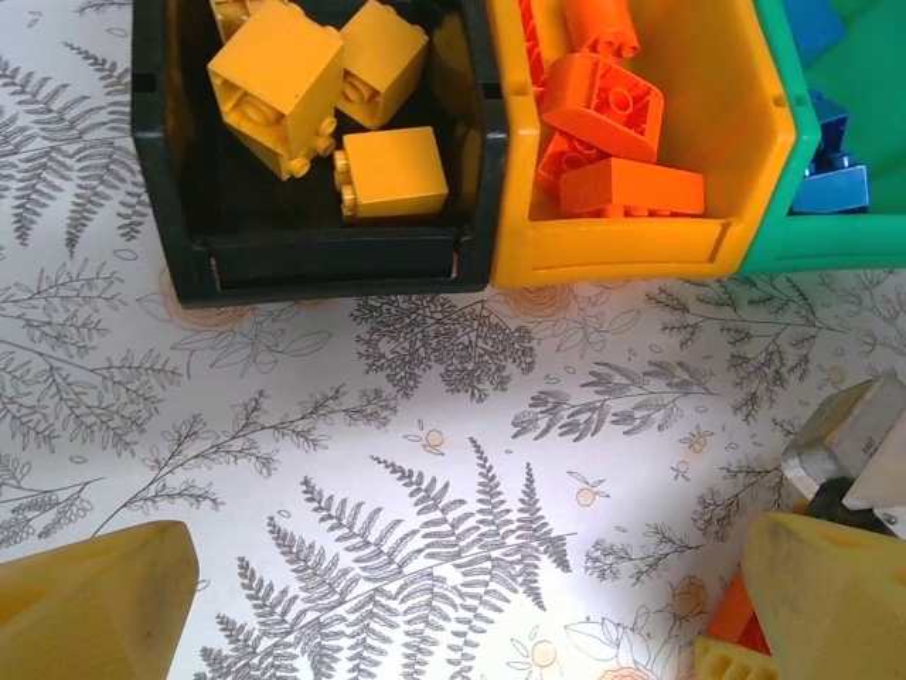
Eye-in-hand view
Q: Where does the red-orange lego @ <599, 102> sit, left or right, with respect to the gripper?
A: right
Q: Where does the orange-yellow bin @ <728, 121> sit, left or right, with respect to the gripper?
A: right
Q: Where does the blue lego @ <816, 24> sit, left or right, with respect to the gripper?
A: right
Q: Where does the small blue brick @ <831, 191> sit, left or right, with respect to the gripper?
A: right
Q: Estimate the camera's range to the small blue brick @ <831, 191>. Answer in cm. Round it. Leave out the unit.
A: 26
